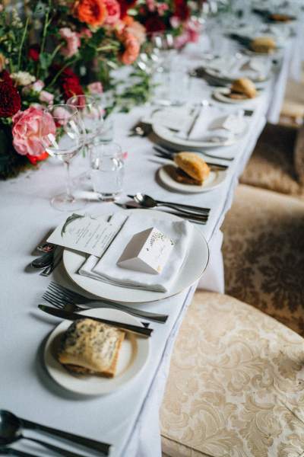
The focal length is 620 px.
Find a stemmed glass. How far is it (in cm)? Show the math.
Position in the image: (63, 146)
Edge pixels: (59, 104), (69, 210)
Span in the image = sqrt((69 - 59)^2 + (210 - 104)^2) = 106 px
Real span ≈ 21.2 cm
Depth = focal length * real span / span in the image = 620 * 21.2 / 106 = 124.0 cm
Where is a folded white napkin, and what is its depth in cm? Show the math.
Position in the image: (137, 277)
Edge pixels: (80, 274), (191, 233)
Span in the image = sqrt((191 - 80)^2 + (274 - 233)^2) = 118 px
Real span ≈ 20.5 cm
Depth = focal length * real span / span in the image = 620 * 20.5 / 118 = 107.7 cm
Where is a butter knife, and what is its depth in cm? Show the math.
Position in the image: (111, 323)
Edge pixels: (38, 306), (150, 332)
Span in the image = sqrt((150 - 38)^2 + (332 - 306)^2) = 115 px
Real span ≈ 18.4 cm
Depth = focal length * real span / span in the image = 620 * 18.4 / 115 = 99.2 cm
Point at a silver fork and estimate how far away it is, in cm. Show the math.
Position in the image: (79, 302)
Edge pixels: (44, 292), (166, 318)
Span in the image = sqrt((166 - 44)^2 + (318 - 292)^2) = 125 px
Real span ≈ 20.8 cm
Depth = focal length * real span / span in the image = 620 * 20.8 / 125 = 103.2 cm
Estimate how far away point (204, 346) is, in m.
1.272
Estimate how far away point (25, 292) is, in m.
1.052
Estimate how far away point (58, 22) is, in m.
1.513
